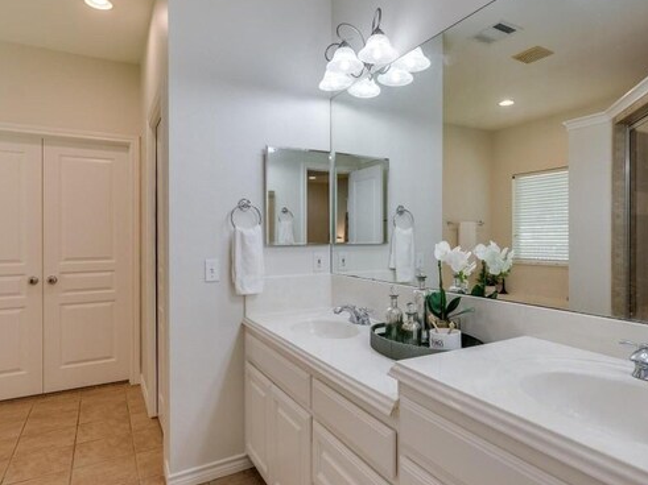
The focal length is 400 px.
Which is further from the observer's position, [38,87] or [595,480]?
[38,87]

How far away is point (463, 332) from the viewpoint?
59.6 inches

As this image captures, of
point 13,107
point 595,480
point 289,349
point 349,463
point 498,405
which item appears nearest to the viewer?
point 595,480

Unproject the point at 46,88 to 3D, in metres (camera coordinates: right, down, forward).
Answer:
(-2.10, -1.17, 3.10)

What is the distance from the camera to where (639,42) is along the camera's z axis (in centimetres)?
107

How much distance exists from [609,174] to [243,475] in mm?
2116

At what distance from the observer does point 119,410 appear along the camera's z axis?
2.92 metres

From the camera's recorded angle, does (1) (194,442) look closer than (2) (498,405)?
No

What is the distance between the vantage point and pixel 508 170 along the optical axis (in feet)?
4.71

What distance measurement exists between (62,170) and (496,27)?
10.6 ft

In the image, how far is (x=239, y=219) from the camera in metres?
2.12

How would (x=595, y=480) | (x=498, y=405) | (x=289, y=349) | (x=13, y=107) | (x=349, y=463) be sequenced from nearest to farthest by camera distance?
(x=595, y=480), (x=498, y=405), (x=349, y=463), (x=289, y=349), (x=13, y=107)

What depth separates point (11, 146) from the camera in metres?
3.07

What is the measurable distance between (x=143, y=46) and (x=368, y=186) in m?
2.16

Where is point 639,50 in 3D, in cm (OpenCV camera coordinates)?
(87, -53, 107)

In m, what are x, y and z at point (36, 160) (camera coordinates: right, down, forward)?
(-2.20, -0.63, 3.14)

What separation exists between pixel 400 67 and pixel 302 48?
679mm

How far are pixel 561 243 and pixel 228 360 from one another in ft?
5.36

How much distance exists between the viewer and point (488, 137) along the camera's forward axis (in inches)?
59.3

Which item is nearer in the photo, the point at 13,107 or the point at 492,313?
the point at 492,313

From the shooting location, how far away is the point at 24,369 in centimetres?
317

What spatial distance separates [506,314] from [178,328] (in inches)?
58.5

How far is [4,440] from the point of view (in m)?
2.52
